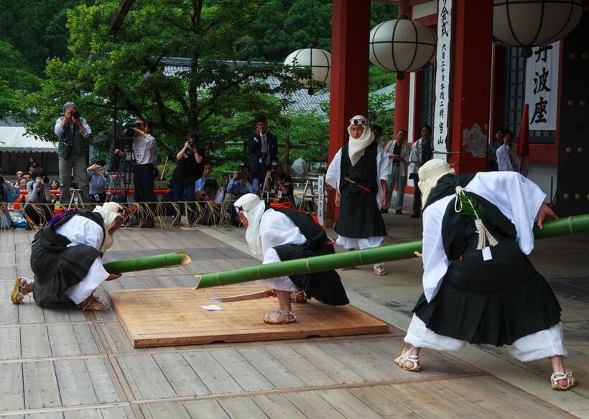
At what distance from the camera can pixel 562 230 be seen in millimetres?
4277

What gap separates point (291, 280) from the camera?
18.1 ft

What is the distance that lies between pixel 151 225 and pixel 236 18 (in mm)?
3881

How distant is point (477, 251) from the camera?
4.34 meters

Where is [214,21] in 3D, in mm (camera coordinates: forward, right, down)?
(13211, -1367, -3199)

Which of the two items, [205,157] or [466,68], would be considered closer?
[466,68]

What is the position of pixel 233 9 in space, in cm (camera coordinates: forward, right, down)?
(1298, -102, -335)

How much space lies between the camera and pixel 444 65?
8.11m

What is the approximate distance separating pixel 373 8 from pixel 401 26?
1439 cm

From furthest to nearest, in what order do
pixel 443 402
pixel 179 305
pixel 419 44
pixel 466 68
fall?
pixel 419 44
pixel 466 68
pixel 179 305
pixel 443 402

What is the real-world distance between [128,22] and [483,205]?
10060 millimetres

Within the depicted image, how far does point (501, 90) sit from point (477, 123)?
23.0 feet

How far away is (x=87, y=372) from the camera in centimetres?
452

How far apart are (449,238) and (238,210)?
192cm

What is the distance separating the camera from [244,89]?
43.8 ft

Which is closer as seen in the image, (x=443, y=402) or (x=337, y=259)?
(x=443, y=402)

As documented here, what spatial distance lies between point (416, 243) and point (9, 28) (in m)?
28.3

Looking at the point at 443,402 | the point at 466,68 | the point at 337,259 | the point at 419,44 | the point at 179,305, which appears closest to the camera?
the point at 443,402

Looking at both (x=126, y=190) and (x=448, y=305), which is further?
(x=126, y=190)

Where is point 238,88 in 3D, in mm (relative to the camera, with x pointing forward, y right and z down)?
(13367, -974, -2096)

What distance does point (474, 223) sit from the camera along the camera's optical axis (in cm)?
435

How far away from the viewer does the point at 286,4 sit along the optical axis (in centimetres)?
2970

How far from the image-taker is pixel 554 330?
4.25m
